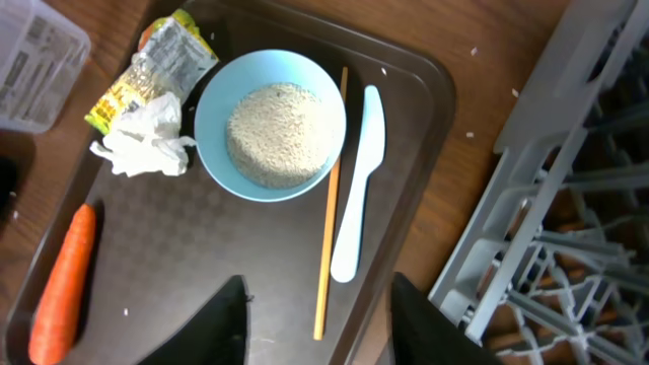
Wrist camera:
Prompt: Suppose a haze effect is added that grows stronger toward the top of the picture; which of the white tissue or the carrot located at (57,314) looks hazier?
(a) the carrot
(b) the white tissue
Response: b

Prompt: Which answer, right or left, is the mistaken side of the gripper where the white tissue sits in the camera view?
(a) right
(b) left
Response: a

